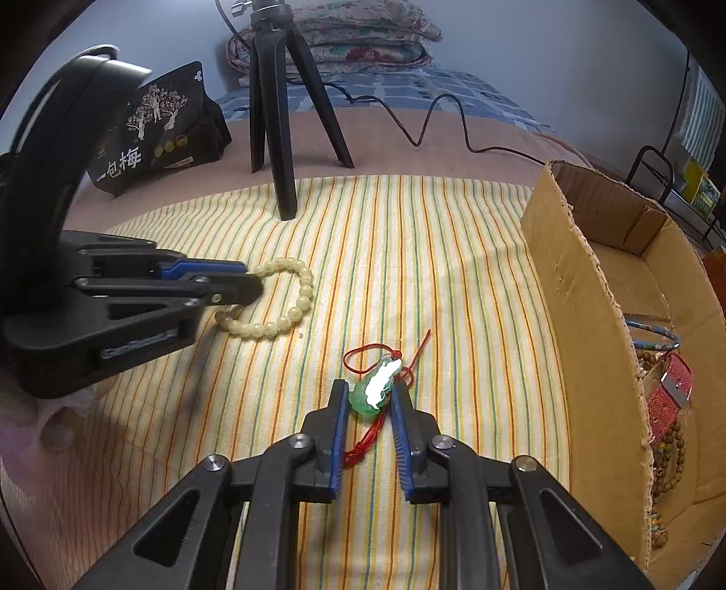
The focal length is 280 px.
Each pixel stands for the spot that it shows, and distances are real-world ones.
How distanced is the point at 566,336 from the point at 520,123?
549 mm

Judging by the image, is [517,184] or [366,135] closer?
[517,184]

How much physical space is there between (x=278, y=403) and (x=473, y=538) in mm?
100

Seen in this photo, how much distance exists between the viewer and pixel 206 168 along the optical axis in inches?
10.51

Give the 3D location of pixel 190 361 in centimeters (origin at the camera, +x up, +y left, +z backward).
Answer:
(-2.6, 9.6, -13.0)

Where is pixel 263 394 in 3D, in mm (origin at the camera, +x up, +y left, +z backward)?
(-37, 48, -123)

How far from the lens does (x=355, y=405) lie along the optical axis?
0.12 meters

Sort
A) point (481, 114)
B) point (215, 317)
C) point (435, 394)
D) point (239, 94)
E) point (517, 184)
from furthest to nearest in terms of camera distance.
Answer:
point (239, 94) → point (481, 114) → point (517, 184) → point (215, 317) → point (435, 394)

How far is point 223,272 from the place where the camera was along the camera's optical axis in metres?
0.14

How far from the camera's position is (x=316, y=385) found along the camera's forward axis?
0.12m

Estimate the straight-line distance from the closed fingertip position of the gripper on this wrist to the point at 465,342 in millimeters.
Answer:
55

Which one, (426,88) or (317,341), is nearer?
(317,341)

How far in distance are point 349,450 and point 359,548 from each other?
4.5 centimetres

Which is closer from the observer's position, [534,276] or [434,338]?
[434,338]

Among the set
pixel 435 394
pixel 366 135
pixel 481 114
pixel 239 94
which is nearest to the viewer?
pixel 435 394

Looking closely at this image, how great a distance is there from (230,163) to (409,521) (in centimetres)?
36.6

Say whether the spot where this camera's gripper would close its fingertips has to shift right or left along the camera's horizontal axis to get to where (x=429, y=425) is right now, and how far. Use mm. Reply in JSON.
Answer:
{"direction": "right", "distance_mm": 21}

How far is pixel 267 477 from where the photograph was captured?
6.1 centimetres

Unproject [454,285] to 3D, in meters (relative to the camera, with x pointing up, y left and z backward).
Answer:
(0.017, -0.051, -0.152)

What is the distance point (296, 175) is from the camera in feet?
0.78

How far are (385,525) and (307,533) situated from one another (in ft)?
0.11

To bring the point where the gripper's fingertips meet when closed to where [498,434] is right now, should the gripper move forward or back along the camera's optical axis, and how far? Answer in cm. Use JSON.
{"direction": "back", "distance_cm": 2.0}

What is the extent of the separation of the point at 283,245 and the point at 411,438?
14.5 cm

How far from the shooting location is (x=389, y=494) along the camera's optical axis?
0.10 metres

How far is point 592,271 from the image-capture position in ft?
0.28

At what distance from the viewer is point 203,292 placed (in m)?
0.12

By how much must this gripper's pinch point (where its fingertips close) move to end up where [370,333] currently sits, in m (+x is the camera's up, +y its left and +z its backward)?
(0.028, -0.001, -0.010)
